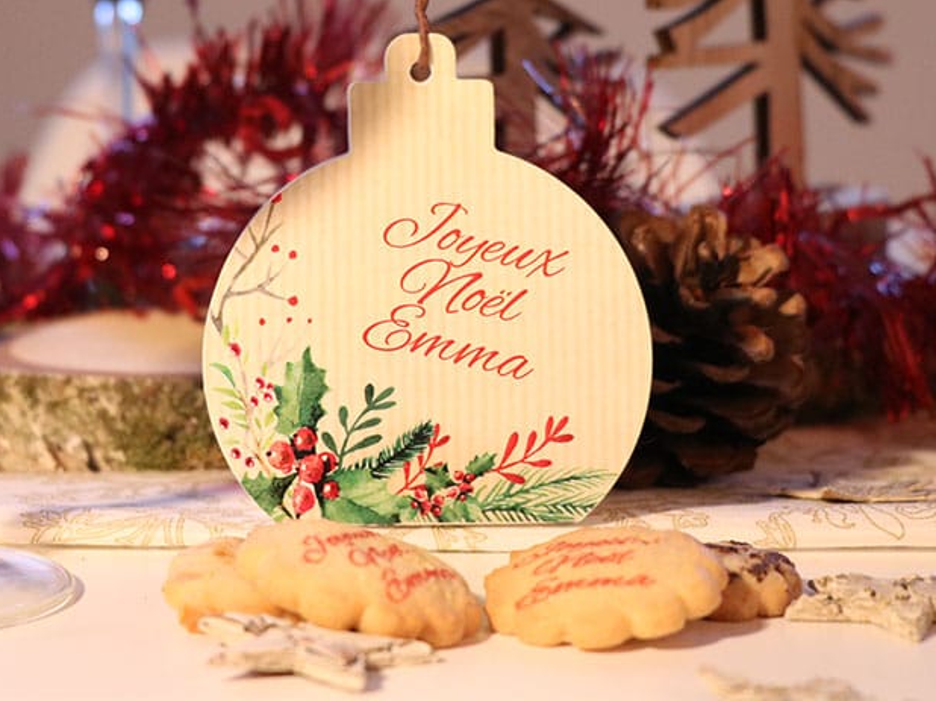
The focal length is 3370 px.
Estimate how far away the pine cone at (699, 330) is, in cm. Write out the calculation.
Opposite edges: (709, 205), (709, 480)
Real span ≈ 6.8 cm
Apparent span = 480 - 205 = 275 px
Distance from the camera = focal length × real span / apparent span = 3370 × 6.8 / 275 = 83.3 cm
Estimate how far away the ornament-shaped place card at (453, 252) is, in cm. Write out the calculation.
Opposite edges: (431, 34), (431, 526)
Real span ≈ 11.5 cm
Apparent span = 526 - 34 = 492 px
Distance from the camera = focal length × real span / apparent span = 3370 × 11.5 / 492 = 78.8 cm
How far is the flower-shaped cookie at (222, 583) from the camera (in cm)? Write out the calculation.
Opposite edges: (168, 567), (281, 614)
Real span ≈ 2.6 cm
Apparent span = √((281 - 168)² + (614 - 567)²) = 122 px
Distance from the camera = focal length × real span / apparent span = 3370 × 2.6 / 122 = 71.8 cm
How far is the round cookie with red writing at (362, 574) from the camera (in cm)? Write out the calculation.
Opposite edges: (235, 555), (482, 605)
Real span ≈ 5.3 cm
Apparent span = √((482 - 235)² + (605 - 555)²) = 252 px
Distance from the camera = focal length × real span / apparent span = 3370 × 5.3 / 252 = 70.9 cm
